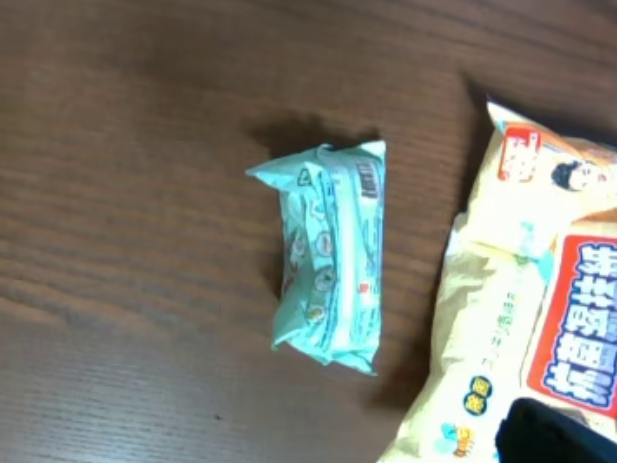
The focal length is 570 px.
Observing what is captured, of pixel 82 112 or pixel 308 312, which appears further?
pixel 82 112

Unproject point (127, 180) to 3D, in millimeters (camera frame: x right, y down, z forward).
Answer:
(-101, -29, 306)

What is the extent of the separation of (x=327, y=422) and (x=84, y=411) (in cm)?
13.5

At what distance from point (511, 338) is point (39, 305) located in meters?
0.247

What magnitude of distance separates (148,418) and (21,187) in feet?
0.480

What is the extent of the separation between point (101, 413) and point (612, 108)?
349 mm

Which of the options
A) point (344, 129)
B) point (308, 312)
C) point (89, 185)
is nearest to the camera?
point (308, 312)

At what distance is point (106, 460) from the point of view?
0.294 meters

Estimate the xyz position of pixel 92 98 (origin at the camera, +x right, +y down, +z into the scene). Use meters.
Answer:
(-0.122, -0.075, 0.304)

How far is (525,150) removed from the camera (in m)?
0.304

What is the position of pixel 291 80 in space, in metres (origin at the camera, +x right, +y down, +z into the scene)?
(-0.011, -0.087, 0.329)

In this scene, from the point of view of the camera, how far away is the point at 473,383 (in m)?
0.291

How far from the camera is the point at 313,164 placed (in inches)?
11.22

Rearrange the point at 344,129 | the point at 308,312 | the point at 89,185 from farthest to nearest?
the point at 344,129 > the point at 89,185 > the point at 308,312

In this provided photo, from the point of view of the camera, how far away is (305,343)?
0.943ft

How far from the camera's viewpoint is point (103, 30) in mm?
308

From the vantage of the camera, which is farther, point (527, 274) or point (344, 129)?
point (344, 129)

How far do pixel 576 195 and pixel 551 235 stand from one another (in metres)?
0.023

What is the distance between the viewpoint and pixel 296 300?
28.5 centimetres

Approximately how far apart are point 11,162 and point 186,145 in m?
0.098

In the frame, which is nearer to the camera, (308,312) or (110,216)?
(308,312)

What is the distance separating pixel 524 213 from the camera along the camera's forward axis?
311mm

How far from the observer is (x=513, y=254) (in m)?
0.314
